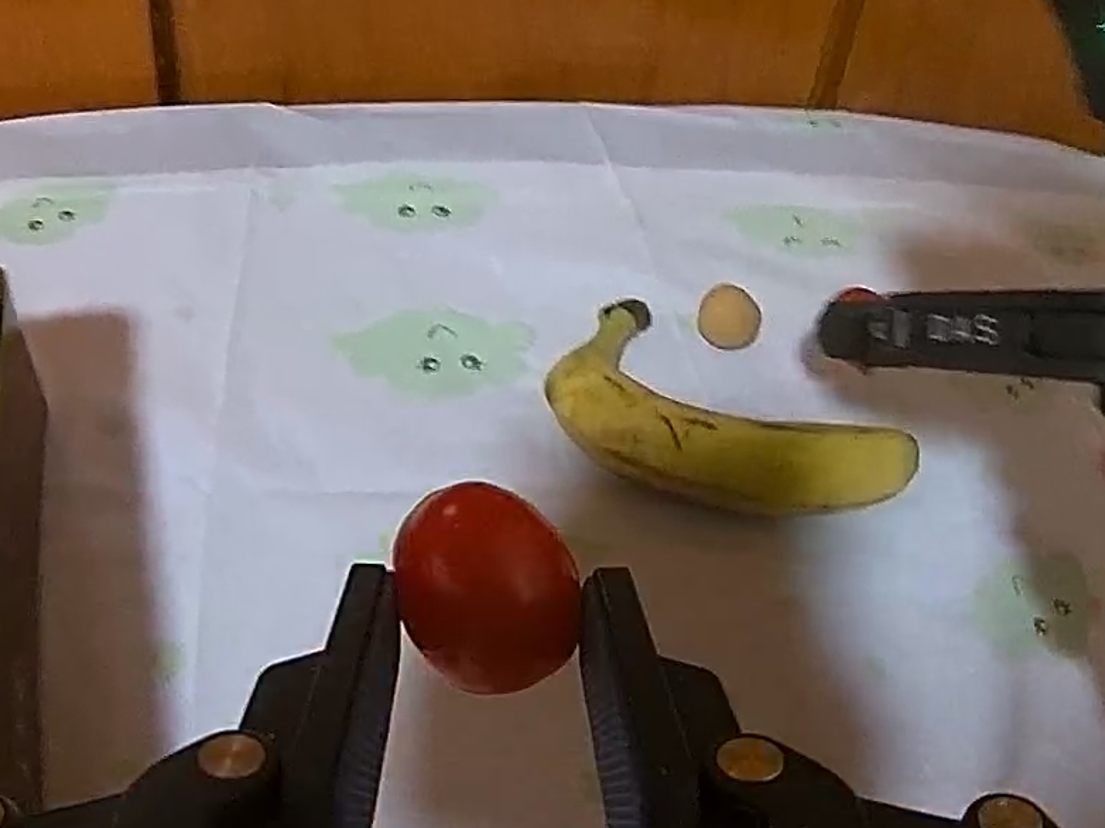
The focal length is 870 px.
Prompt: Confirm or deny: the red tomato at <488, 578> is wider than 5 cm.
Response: no

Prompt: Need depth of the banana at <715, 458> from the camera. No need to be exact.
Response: ~25 cm

